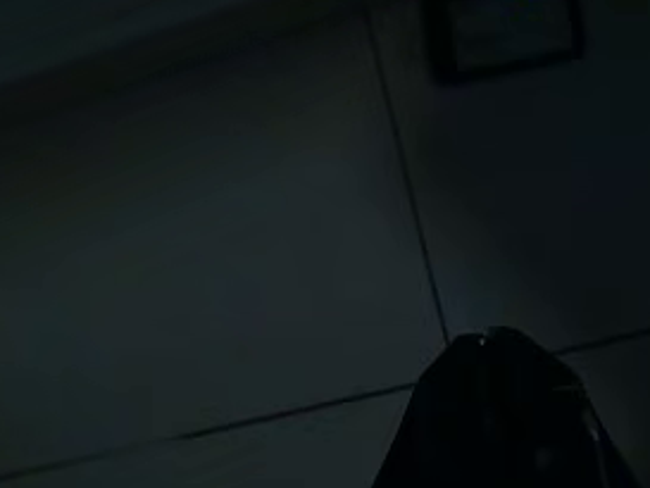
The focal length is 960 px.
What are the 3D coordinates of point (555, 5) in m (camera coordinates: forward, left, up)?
(0.645, -0.159, 0.164)

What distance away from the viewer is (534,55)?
65.0 centimetres

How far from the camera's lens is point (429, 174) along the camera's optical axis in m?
0.68

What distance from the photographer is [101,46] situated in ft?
2.18

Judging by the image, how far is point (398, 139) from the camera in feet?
2.24

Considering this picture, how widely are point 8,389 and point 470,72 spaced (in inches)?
17.63

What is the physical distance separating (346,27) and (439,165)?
0.12 m

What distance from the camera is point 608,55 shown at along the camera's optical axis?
0.64m

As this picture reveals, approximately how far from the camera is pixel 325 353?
0.70 m

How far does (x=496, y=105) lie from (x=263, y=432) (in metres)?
0.30

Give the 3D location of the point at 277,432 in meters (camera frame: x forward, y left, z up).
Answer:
(0.722, 0.035, -0.140)

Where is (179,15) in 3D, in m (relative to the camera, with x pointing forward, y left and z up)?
(0.631, 0.093, 0.148)

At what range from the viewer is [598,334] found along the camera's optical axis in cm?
64.0

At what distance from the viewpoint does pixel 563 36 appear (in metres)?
0.64

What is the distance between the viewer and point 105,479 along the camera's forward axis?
77.0 centimetres

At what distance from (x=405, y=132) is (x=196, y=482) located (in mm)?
312
